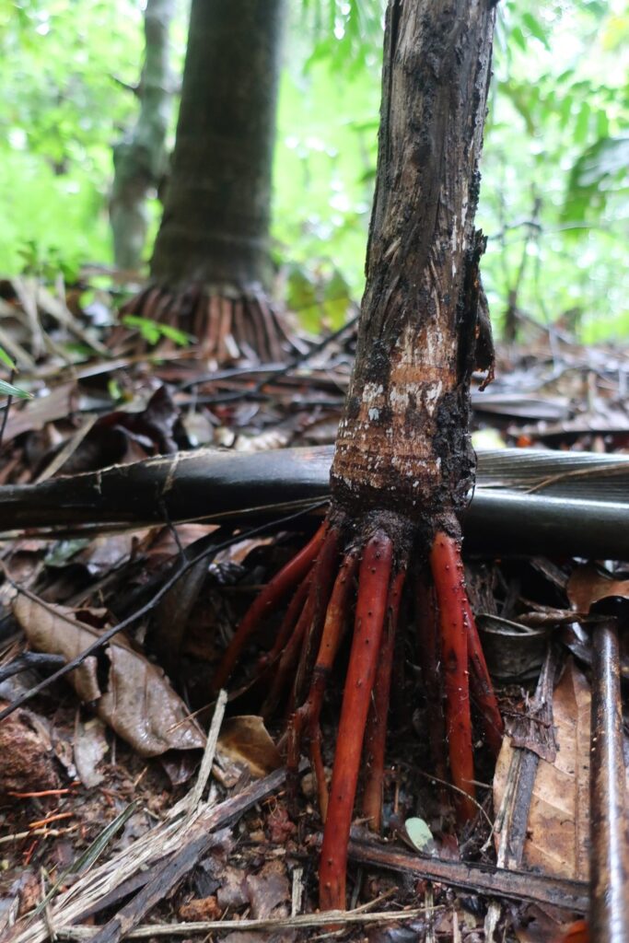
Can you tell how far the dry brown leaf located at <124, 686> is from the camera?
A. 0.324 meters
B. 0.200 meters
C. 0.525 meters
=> C.
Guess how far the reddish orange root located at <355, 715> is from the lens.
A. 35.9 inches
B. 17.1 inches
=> B.
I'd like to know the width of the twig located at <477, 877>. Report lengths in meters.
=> 0.014 meters
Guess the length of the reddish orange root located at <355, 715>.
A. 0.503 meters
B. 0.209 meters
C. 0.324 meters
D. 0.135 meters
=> B.
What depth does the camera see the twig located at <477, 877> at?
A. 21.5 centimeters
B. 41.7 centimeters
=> B.
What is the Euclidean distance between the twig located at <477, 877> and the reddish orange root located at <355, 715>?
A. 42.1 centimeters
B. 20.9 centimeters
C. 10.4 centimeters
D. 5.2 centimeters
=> C.
